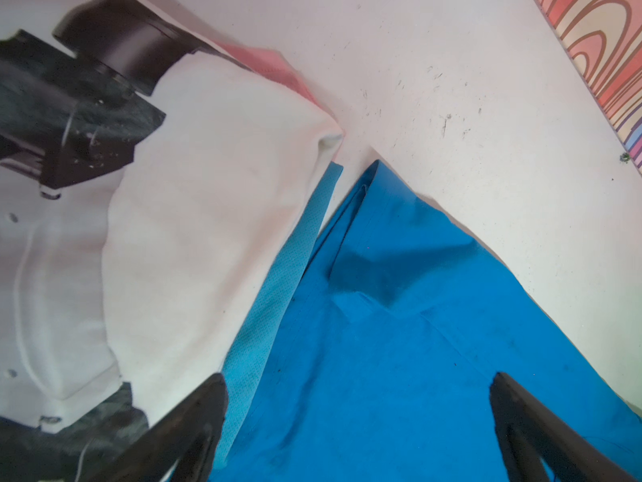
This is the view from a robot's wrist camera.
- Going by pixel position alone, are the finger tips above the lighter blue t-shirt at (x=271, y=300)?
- No.
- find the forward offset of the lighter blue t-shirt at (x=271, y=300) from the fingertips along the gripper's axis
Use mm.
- 71 mm.
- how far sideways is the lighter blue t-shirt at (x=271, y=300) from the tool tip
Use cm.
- Left 5.2 cm.
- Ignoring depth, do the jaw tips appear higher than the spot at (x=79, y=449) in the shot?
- Yes.
